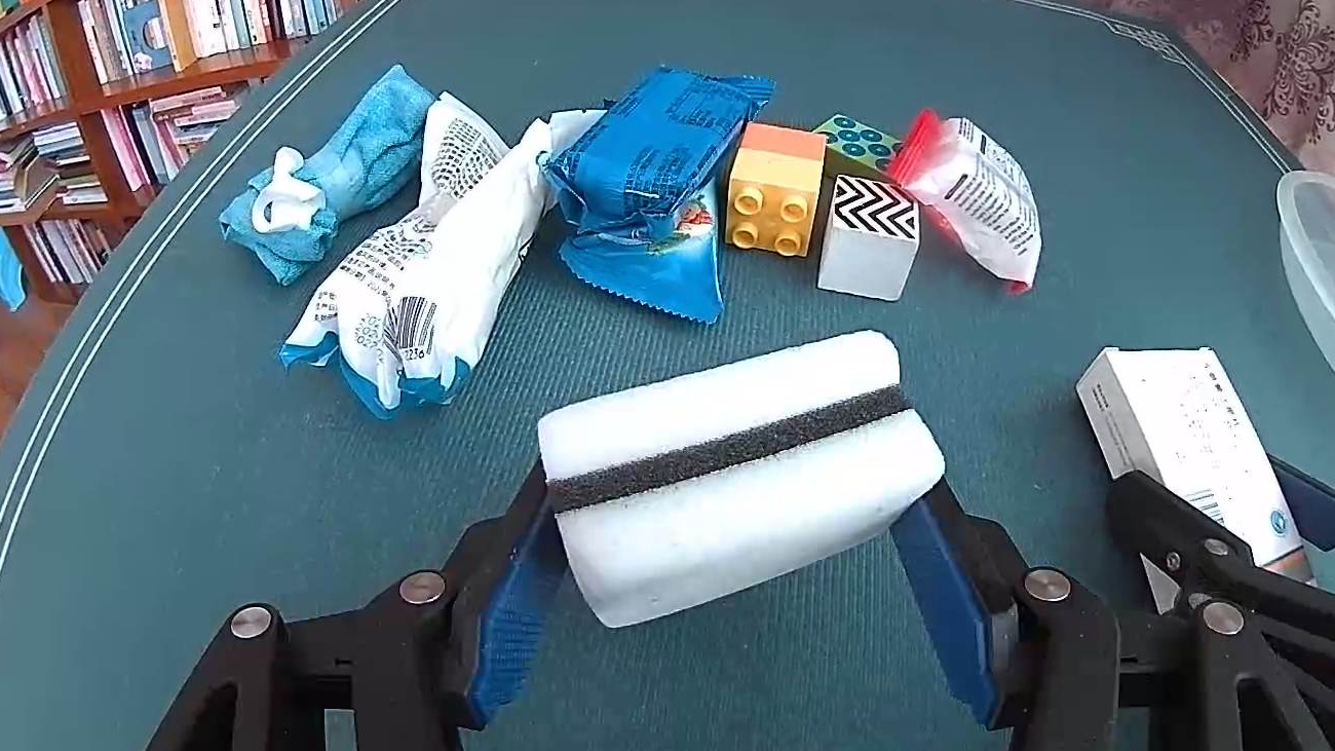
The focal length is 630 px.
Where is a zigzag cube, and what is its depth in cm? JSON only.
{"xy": [869, 248], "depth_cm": 20.8}
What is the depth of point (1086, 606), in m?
0.067
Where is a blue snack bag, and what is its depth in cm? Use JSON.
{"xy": [635, 188], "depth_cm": 19.1}
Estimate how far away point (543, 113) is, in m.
0.295
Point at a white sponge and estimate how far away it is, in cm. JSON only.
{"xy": [692, 489], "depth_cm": 8.5}
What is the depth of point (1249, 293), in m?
0.244
